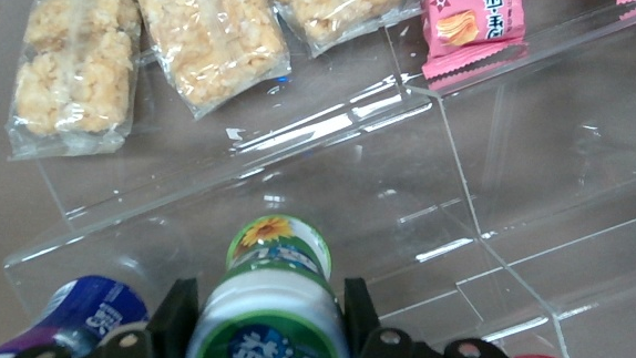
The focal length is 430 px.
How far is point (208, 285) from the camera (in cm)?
30.9
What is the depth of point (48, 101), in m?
0.23
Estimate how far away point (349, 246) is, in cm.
30.5
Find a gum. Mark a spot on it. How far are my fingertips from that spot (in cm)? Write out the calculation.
Where the fingertips would meet: at (273, 294), depth ≈ 15.5 cm
Gum: at (268, 326), depth ≈ 13.0 cm
Forward = object depth − fingertip depth = 13.0 − 15.5 = -2.5 cm
Right of the fingertips ≈ 0.0 cm
Down from the fingertips ≈ 0.1 cm
Total distance = √(forward² + right² + down²) = √((-2.5)² + 0.0² + 0.1²) = 2.5 cm
